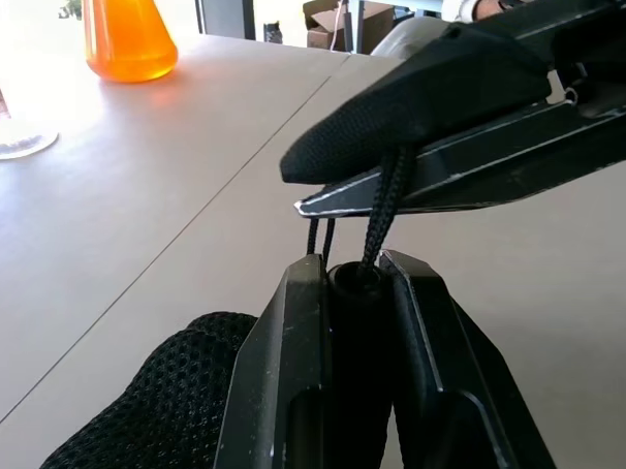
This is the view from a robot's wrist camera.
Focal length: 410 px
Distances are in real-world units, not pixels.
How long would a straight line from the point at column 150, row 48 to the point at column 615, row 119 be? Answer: around 47.3 centimeters
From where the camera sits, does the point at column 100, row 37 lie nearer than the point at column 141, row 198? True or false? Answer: false
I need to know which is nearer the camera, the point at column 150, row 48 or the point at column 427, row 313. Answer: the point at column 427, row 313
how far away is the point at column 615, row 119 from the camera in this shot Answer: around 7.0 centimeters
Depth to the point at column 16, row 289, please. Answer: around 21.0 centimeters
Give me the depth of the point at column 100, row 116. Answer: around 38.8 centimeters
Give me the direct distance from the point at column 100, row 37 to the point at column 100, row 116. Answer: around 9.3 centimeters
